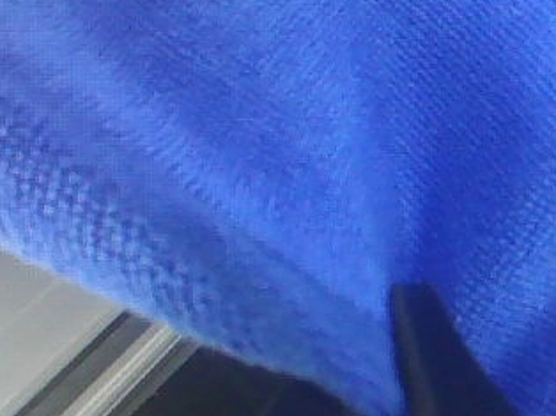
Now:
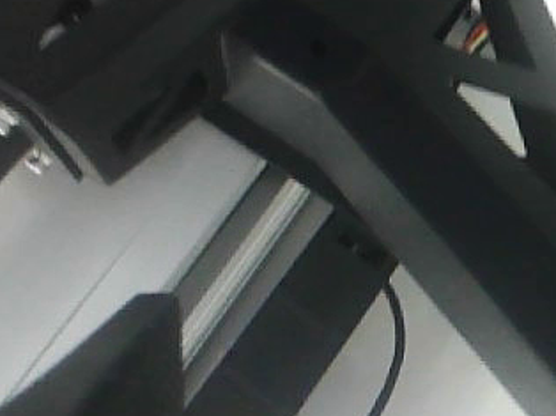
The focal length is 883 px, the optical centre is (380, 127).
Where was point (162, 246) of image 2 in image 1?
[70, 315]
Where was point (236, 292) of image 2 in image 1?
[136, 378]
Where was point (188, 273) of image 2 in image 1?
[90, 350]
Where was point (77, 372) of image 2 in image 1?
on the gripper
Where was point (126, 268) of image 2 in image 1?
[30, 330]
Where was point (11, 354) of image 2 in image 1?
out of view
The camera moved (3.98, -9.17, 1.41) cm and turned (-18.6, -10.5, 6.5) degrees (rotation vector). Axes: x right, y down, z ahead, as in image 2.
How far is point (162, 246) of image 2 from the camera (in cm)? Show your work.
Same point in image 1: (70, 315)
Lens distortion: small
With the camera's turn undone = (70, 315) rotated by (18.6, 10.5, -6.5) degrees = (253, 46)
Shift in y = 46 − 246 = -200 px
Pixels from centre = 46 − 127 = -81 px
Depth = (focal length × move down − pixels from centre × move ahead) / shift = (883 × (-9.17) − (-81) × 1.41) / (-200) = (-8097.11 − (-114.21)) / (-200) = -7982.9 / (-200) = 39.9 cm
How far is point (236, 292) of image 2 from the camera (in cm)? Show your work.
Same point in image 1: (136, 378)
Lens distortion: small
With the camera's turn undone = (136, 378) rotated by (18.6, 10.5, -6.5) degrees = (323, 97)
Shift in y = 97 − 292 = -195 px
Pixels from centre = 97 − 127 = -30 px
Depth = (focal length × move down − pixels from centre × move ahead) / shift = (883 × (-9.17) − (-30) × 1.41) / (-195) = (-8097.11 − (-42.3)) / (-195) = -8054.81 / (-195) = 41.3 cm
